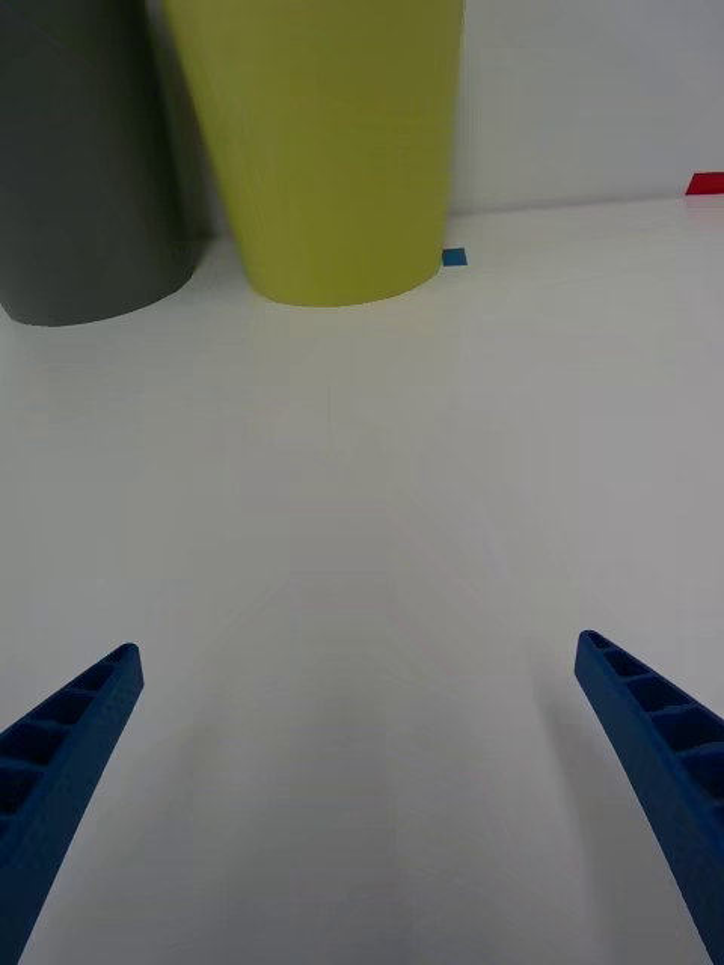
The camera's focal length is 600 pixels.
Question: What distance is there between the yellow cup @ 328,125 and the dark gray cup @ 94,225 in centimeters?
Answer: About 17.6 centimetres.

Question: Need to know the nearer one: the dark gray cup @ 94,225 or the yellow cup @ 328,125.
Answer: The yellow cup.

